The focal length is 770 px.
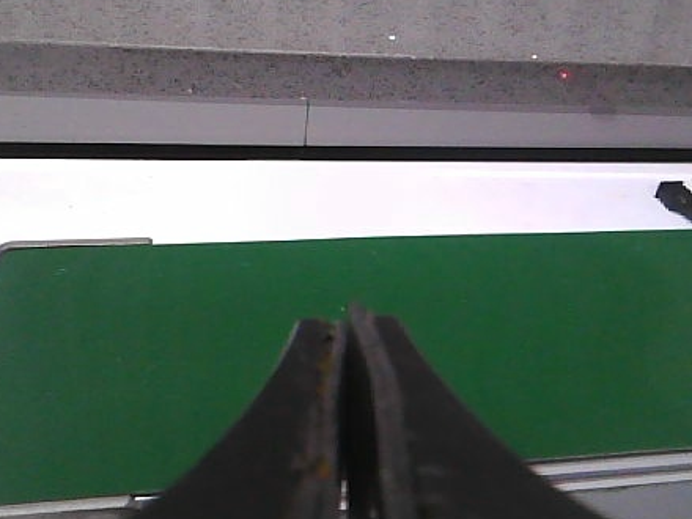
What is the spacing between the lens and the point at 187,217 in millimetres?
547

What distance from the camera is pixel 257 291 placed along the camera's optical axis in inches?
15.65

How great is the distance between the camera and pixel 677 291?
16.77 inches

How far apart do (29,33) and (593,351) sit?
428mm

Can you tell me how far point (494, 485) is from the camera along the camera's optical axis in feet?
0.240

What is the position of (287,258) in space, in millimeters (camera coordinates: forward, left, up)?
(420, 32, 1)

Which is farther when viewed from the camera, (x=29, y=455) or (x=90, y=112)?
(x=90, y=112)

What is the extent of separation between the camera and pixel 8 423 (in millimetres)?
324

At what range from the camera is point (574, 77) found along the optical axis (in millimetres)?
591

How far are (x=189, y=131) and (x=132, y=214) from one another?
0.294 ft

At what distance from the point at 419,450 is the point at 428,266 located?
348 mm

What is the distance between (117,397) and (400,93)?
13.19 inches

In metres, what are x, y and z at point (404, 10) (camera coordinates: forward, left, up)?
(0.631, -0.049, 0.208)

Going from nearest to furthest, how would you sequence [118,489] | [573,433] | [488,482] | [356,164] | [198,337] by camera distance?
[488,482] → [118,489] → [573,433] → [198,337] → [356,164]

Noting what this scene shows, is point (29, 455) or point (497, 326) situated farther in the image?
point (497, 326)

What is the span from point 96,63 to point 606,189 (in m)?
0.405

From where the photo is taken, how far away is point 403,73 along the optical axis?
0.570 meters

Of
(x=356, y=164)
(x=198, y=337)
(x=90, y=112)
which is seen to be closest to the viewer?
(x=198, y=337)

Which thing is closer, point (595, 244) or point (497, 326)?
point (497, 326)

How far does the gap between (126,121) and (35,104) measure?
6.5 cm

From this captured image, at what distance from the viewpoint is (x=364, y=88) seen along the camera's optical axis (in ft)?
1.888

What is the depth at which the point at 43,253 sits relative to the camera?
1.323 ft

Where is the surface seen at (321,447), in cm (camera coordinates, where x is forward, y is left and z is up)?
(8.2, 0.3, -1.9)
